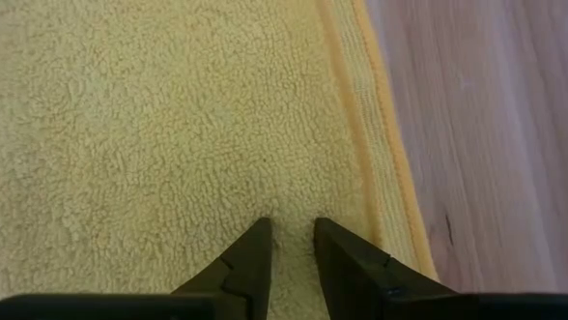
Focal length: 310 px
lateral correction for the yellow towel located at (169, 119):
Left.
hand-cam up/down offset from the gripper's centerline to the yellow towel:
0.036 m up.
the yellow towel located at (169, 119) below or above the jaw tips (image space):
Above.
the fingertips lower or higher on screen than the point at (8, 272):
Higher.
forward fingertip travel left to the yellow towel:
0.012 m.
